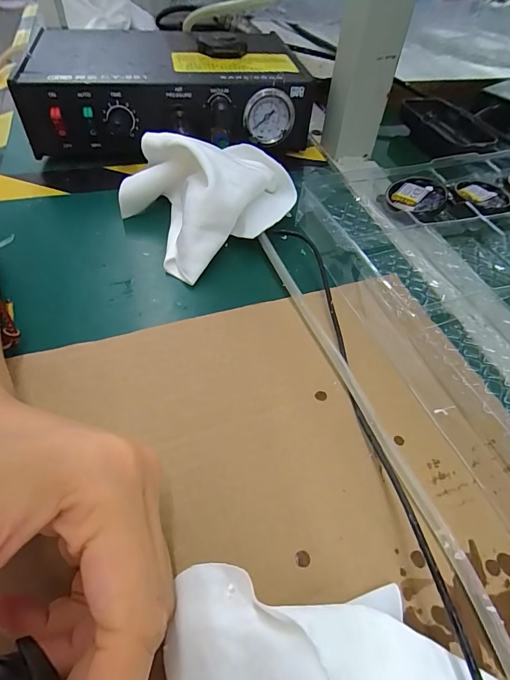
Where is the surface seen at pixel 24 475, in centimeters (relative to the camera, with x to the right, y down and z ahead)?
(-6.2, 3.6, 10.2)

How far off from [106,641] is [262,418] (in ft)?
0.360

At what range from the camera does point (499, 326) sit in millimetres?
234

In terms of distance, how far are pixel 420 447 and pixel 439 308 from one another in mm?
96

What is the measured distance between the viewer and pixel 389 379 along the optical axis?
20.1 cm

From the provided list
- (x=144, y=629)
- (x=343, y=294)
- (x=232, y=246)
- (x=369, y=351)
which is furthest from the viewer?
(x=232, y=246)

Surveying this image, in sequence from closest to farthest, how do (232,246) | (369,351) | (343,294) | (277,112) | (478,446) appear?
(478,446)
(369,351)
(343,294)
(232,246)
(277,112)

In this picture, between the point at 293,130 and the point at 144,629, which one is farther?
the point at 293,130

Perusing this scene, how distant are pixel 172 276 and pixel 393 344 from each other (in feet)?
0.475

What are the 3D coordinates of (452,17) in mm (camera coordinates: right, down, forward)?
(200, -326, 386)

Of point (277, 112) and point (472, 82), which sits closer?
point (277, 112)

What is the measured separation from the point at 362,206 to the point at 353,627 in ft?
0.924

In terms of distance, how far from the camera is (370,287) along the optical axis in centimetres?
24.5

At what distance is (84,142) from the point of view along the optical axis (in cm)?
31.8

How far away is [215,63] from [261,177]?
15.1 cm

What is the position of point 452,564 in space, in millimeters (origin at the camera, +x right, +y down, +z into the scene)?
(77, 88, 150)

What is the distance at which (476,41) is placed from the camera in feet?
1.382

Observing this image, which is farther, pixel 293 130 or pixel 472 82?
pixel 472 82

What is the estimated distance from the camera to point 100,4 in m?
0.483

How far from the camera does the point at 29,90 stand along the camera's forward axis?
0.940 ft

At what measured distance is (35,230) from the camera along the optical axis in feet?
0.920

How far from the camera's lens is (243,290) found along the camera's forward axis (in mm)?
249

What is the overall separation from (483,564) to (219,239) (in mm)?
216
